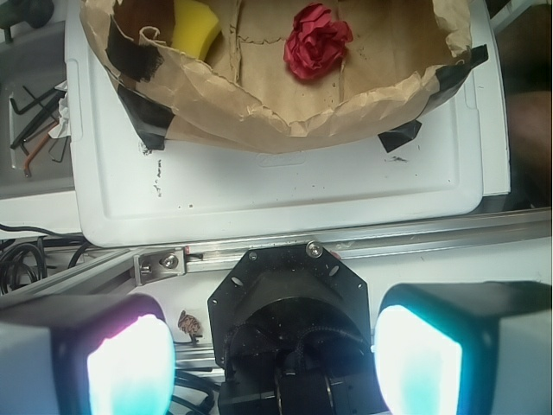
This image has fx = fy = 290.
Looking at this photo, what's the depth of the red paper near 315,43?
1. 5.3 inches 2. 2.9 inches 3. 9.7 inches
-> 3
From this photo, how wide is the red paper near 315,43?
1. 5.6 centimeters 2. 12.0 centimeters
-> 1
